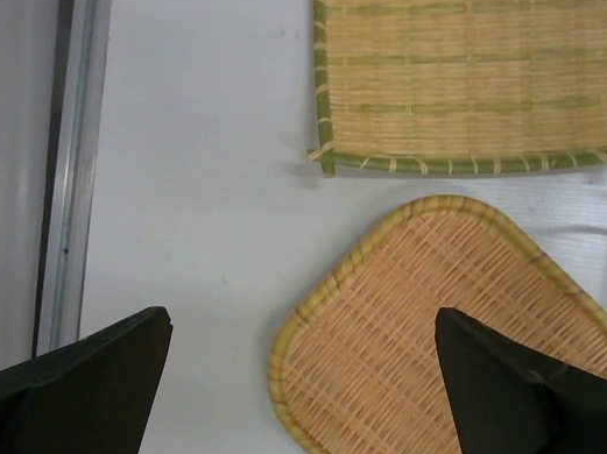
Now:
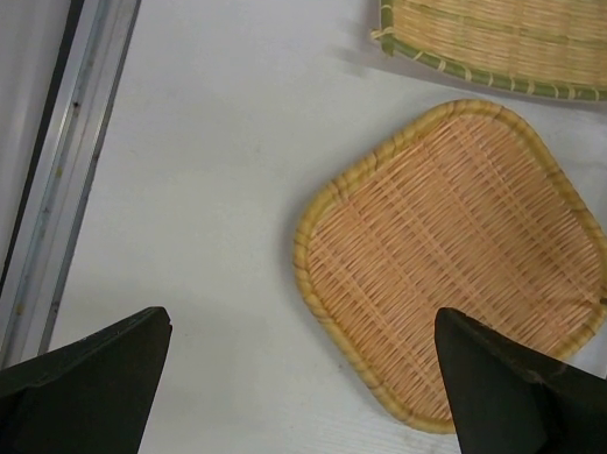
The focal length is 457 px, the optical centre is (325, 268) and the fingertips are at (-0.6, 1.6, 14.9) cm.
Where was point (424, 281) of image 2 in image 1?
[413, 389]
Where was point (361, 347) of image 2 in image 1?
out of view
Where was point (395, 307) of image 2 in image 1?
[386, 421]
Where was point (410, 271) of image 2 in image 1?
[397, 381]
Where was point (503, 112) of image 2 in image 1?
[467, 203]
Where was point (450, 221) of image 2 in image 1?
[431, 323]
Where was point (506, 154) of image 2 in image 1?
[479, 244]
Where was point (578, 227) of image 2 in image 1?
[575, 310]
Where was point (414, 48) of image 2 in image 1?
[359, 156]
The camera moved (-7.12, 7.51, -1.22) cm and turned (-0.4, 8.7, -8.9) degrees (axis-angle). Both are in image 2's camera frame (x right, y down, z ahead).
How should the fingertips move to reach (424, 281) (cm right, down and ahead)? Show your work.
Same point in image 1: (413, 389)
Lens distortion: small
Without the rotation = (413, 389) rotated by (0.4, -8.7, 8.9) degrees = (324, 391)
Parallax in y = 391 - 281 = 110 px
Pixels from centre = 391 - 268 = 123 px
Depth = (focal length * move down - pixels from centre * move ahead) / parallax = (457 * 7.51 - 123 * (-1.22)) / 110 = (3432.07 - (-150.06)) / 110 = 3582.13 / 110 = 32.6 cm
Right of the camera = (x - centre x) * depth / focal length = (424 - 325) * 32.6 / 457 = 7.1 cm
Down from the camera = (y - centre y) * depth / focal length = (281 - 268) * 32.6 / 457 = 0.9 cm
Offset = (right, down, depth) - fingertips = (7.1, 0.9, 32.6) - (-0.6, 1.6, 14.9) = (7.7, -0.7, 17.7) cm
Between the fingers? no
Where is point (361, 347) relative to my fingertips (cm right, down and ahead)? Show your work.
Same point in image 1: out of view, so can't triangulate
Estimated depth ≈ 30.8 cm
Right of the camera = (x - centre x) * depth / focal length = (361 - 325) * 30.8 / 457 = 2.4 cm
Down from the camera = (y - centre y) * depth / focal length = (347 - 268) * 30.8 / 457 = 5.3 cm
Offset = (right, down, depth) - fingertips = (2.4, 5.3, 30.8) - (-0.6, 1.6, 14.9) = (3.0, 3.7, 15.9) cm
Between the fingers? no
